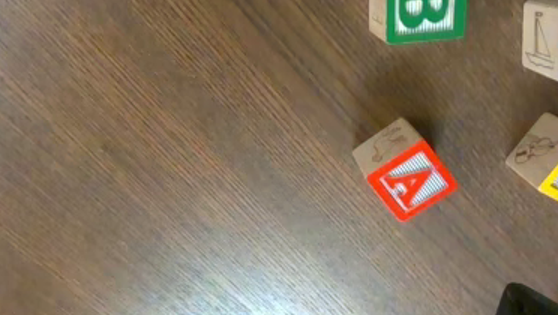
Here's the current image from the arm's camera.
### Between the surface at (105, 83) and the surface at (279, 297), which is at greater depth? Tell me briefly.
I'd go with the surface at (279, 297).

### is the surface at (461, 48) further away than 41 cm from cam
no

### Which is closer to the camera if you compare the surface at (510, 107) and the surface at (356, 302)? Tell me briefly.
The surface at (510, 107) is nearer the lens.

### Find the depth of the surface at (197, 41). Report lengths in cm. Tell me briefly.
Roughly 22.2 cm from the viewpoint.

